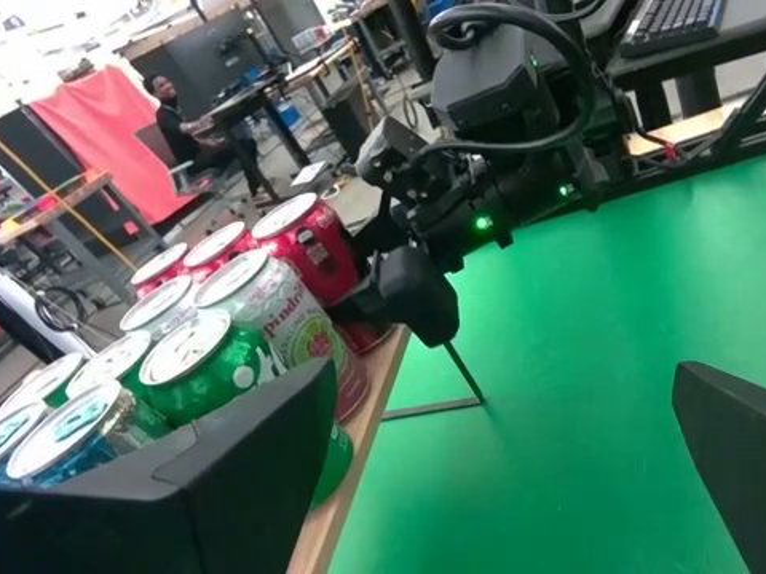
If a waterline drawn on the image rose steadily from its bottom edge, which of the red Coca-Cola can at (161, 268) or the blue can at (106, 423) would it reach last?
1: the blue can
2: the red Coca-Cola can
2
If depth keying removed only the more distant of the blue can at (106, 423) and the red cola can at (300, 231), would the red cola can at (300, 231) stay in the picture?
1: yes
2: no
2
Spin the picture half a turn in its own plane. Which side of the red cola can at (300, 231) is the blue can at (106, 423) on then, right or left?
1: right
2: left
1
Would a gripper nudging the green can at (211, 359) straight to the image's vertical midline push it right or left?
1: right
2: left
1
On a round trip from its current spot to the red cola can at (300, 231) and back, does the gripper's return leg head left in the camera view?
1: no
2: yes
1
Should the photographer's focus distance for the blue can at (106, 423) be set farther or nearer compared with that for the red Coca-Cola can at (161, 268)?
1: nearer
2: farther
1
